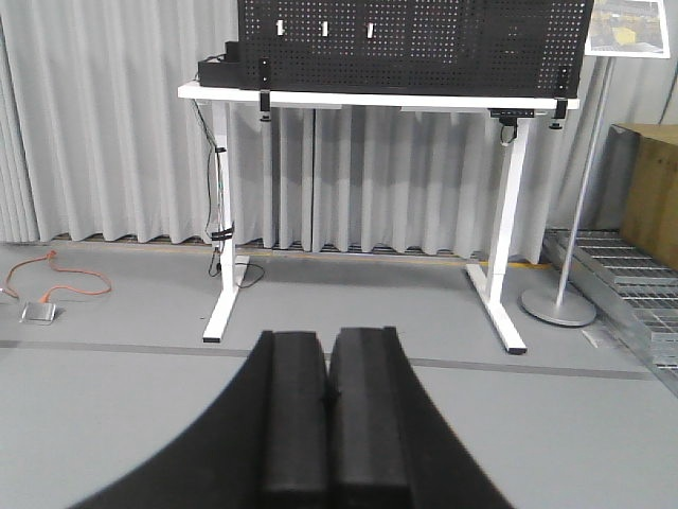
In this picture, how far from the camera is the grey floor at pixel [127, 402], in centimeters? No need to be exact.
146 cm
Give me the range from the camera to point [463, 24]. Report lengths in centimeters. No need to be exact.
146 cm
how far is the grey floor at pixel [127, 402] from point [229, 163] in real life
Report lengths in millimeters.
826 mm
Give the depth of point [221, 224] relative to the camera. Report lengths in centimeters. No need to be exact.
191 cm
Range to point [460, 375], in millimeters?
1639 mm
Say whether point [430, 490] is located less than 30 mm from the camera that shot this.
no
